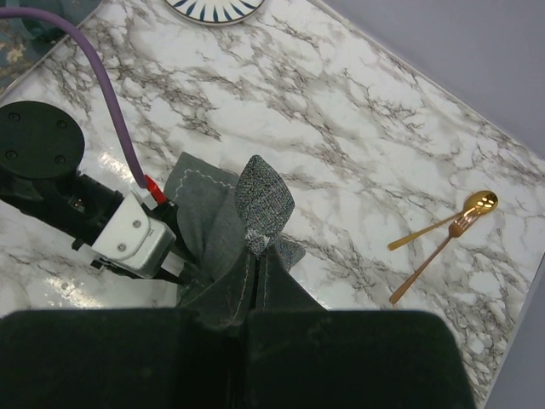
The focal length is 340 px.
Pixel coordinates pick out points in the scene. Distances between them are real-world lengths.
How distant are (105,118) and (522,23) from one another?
0.63m

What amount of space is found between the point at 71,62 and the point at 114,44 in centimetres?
7.4

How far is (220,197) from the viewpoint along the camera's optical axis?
50.9 cm

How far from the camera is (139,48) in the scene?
0.55 metres

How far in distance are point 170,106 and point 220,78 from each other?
0.318 feet

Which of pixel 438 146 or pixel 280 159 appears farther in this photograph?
pixel 438 146

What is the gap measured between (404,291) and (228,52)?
0.49 meters

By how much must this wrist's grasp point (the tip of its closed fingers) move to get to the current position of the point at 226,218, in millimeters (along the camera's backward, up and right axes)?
(-303, 3, -60)

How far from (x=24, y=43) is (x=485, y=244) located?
814mm

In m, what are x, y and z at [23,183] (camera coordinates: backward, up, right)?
(-0.232, 0.016, -0.177)

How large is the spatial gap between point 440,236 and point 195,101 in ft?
1.50

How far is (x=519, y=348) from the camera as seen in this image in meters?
0.53

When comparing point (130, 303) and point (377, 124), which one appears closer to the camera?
point (130, 303)

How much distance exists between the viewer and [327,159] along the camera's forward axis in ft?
1.80

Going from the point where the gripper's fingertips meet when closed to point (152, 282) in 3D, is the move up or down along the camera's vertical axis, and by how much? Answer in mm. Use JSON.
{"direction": "down", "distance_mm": 88}

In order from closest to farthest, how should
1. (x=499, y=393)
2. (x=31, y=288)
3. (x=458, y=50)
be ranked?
(x=31, y=288)
(x=499, y=393)
(x=458, y=50)

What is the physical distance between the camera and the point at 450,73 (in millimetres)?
598

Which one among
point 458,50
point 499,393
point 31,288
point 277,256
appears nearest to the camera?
point 277,256

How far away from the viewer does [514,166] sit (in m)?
0.60

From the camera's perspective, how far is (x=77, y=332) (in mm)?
33

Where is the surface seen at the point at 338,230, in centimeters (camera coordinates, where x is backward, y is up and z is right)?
(-52.4, -3.8, 10.0)

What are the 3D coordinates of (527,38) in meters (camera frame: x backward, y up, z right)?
(-0.483, 0.244, 0.369)

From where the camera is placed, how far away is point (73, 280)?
457 mm

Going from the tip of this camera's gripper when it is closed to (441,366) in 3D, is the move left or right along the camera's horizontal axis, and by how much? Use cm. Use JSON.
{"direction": "right", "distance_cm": 2.1}

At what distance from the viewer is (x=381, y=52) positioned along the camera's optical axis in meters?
0.62

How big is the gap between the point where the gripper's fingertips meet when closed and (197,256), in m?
0.31
